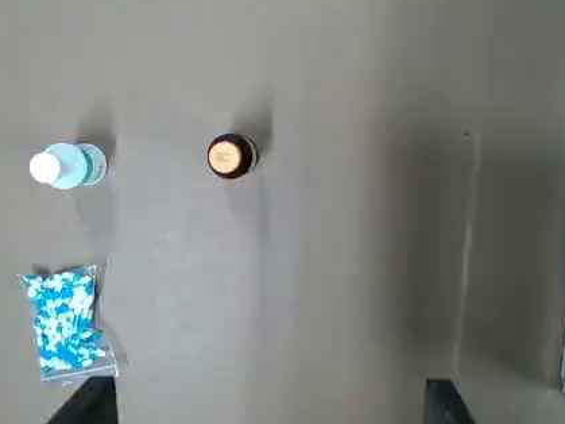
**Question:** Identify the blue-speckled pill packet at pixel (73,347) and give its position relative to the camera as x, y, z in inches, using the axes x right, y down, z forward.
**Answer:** (-10.4, 6.0, 23.8)

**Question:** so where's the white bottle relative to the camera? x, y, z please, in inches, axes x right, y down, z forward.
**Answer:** (-9.0, -1.9, 19.7)

